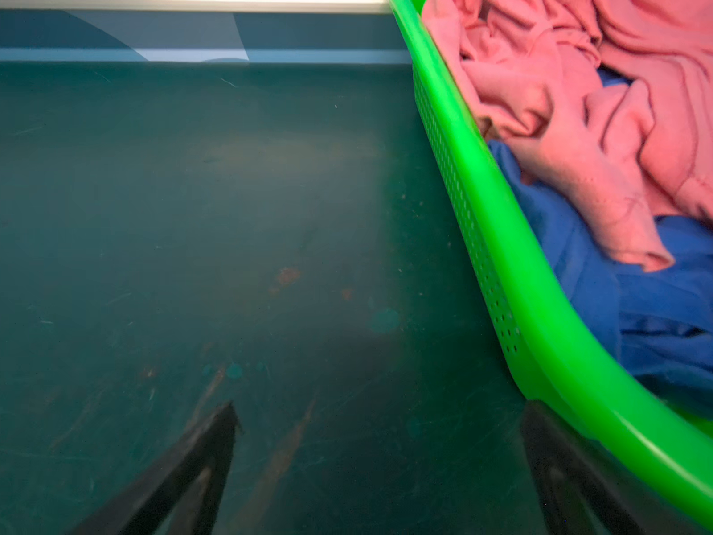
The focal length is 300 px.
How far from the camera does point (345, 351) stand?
0.173 metres

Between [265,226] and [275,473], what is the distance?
14.3 cm

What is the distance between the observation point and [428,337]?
6.98 inches

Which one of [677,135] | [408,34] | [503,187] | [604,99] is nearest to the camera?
[503,187]

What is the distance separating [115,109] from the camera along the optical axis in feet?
0.984

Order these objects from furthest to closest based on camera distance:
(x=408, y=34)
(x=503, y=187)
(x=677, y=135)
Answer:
(x=408, y=34)
(x=677, y=135)
(x=503, y=187)

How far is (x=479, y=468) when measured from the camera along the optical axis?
14.3 centimetres

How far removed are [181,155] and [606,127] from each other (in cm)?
30.7

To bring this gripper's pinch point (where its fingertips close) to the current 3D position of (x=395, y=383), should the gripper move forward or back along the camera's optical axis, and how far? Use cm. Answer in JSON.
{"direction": "forward", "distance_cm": 6.7}

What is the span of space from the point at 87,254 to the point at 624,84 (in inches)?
13.68

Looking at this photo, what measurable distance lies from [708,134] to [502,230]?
12.7cm

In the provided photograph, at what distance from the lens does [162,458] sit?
7.4 centimetres

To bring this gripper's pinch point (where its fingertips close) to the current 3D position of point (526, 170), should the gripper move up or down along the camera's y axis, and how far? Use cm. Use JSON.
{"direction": "up", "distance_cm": 8.3}

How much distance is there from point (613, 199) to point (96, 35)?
51.2 cm

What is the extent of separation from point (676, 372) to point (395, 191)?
0.613 feet

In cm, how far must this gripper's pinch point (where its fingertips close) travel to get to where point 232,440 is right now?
4.5

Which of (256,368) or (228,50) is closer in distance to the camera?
(256,368)

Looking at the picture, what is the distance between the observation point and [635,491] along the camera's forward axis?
6.1 cm

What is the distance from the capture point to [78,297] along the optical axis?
0.192m

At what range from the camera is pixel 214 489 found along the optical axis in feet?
0.297

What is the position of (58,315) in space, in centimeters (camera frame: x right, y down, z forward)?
(-17.2, 2.6, 18.6)

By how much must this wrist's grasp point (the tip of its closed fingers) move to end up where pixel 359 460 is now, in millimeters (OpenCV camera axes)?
(-3, 39, 49)

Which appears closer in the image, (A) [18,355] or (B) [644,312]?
(B) [644,312]

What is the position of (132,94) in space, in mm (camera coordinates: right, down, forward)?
(-233, -169, 317)

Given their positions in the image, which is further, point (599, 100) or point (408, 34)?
point (408, 34)

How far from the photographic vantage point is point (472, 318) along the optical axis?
18.3 centimetres

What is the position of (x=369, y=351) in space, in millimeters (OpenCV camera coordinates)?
(8, 44, 173)
